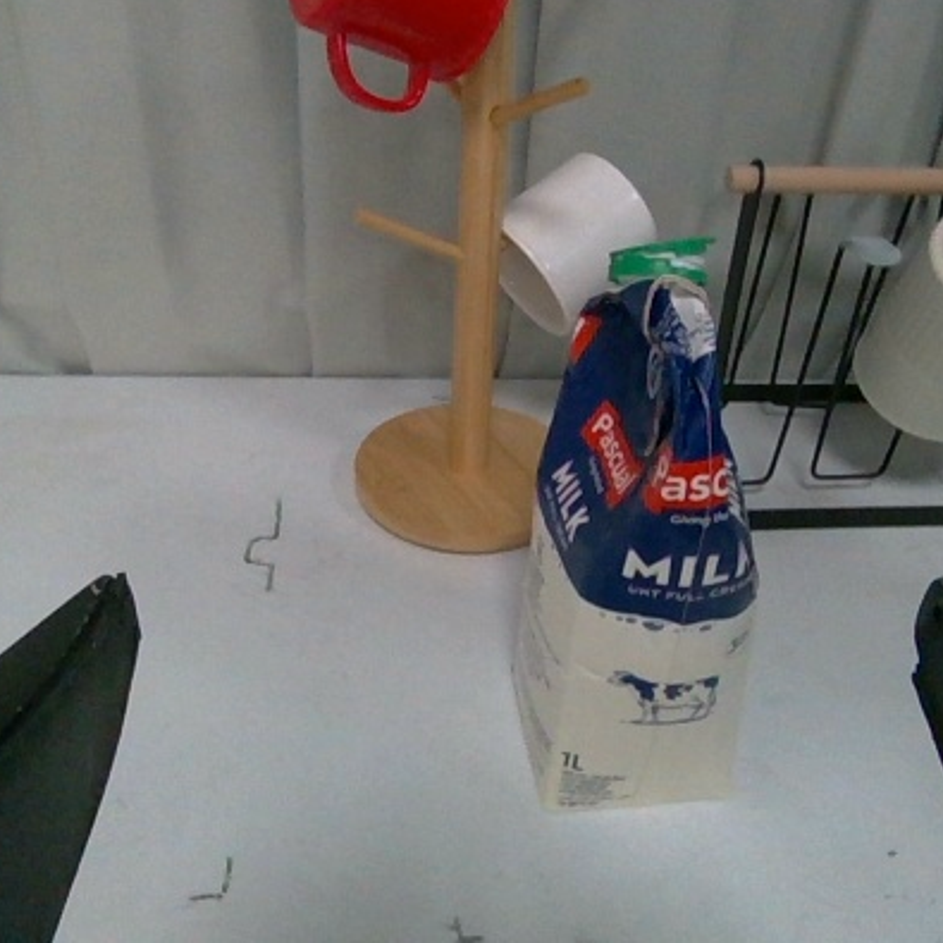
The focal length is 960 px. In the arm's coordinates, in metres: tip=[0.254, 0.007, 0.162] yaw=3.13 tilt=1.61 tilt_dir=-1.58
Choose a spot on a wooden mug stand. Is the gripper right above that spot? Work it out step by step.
Wooden mug stand: pixel (440, 471)
Where the gripper would land: below the image
Error right in the image ≈ 0.009 m
Error up in the image ≈ 0.364 m
Image right, in the arm's axes = (cos(yaw), sin(yaw)) = (cos(3.13), sin(3.13)) = (-1.000, 0.012)
Image up, in the arm's axes = (-sin(yaw), cos(yaw)) = (-0.012, -1.000)
Move = error right × image right + error up × image up = 0.009 × (-1.000, 0.012) + 0.364 × (-0.012, -1.000) = (-0.013, -0.364) m
Goal = tip + move = (0.254, 0.007) + (-0.013, -0.364) = (0.241, -0.357) m
Length of the move = √((-0.013)² + (-0.364)²) = 0.364 m
Lined up (within 0.02 m)? 0.364 ≥ 0.02, so no
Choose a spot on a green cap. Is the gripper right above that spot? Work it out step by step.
Green cap: pixel (679, 256)
Where the gripper would land: below the image
Error right in the image ≈ 0.073 m
Error up in the image ≈ 0.202 m
Image right, in the arm's axes = (cos(yaw), sin(yaw)) = (cos(3.13), sin(3.13)) = (-1.000, 0.012)
Image up, in the arm's axes = (-sin(yaw), cos(yaw)) = (-0.012, -1.000)
Move = error right × image right + error up × image up = 0.073 × (-1.000, 0.012) + 0.202 × (-0.012, -1.000) = (-0.075, -0.201) m
Goal = tip + move = (0.254, 0.007) + (-0.075, -0.201) = (0.179, -0.194) m
Length of the move = √((-0.075)² + (-0.201)²) = 0.215 m
Lined up (within 0.02 m)? 0.215 ≥ 0.02, so no
